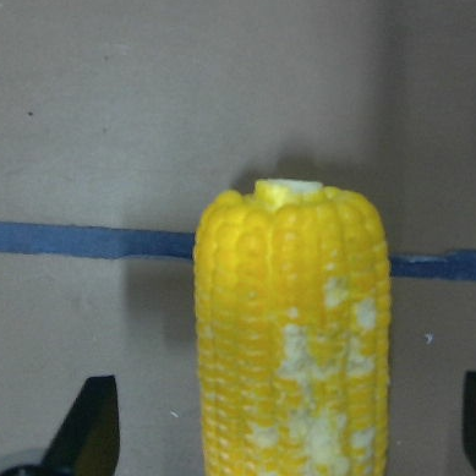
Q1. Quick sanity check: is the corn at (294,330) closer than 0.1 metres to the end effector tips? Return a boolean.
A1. true

